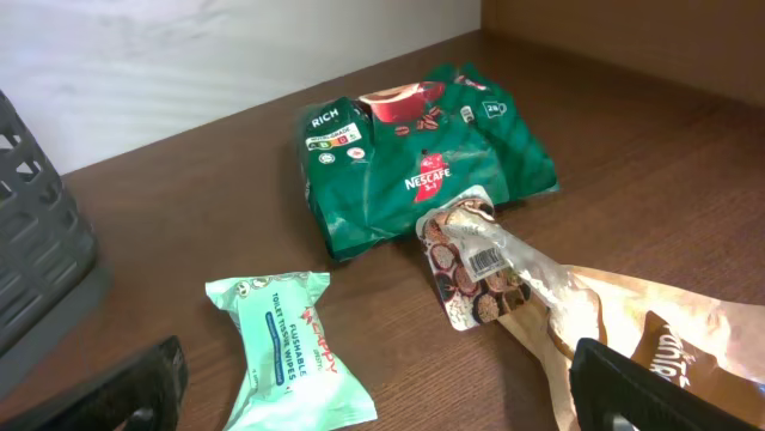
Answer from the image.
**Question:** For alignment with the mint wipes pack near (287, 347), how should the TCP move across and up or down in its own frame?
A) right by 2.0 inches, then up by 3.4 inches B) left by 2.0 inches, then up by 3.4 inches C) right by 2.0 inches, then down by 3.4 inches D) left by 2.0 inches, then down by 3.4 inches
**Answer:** D

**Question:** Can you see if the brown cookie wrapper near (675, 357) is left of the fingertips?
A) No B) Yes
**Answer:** A

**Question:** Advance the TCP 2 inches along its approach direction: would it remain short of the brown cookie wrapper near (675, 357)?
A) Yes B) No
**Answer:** A

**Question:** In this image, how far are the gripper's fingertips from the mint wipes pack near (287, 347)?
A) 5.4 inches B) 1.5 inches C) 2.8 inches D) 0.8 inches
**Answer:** A

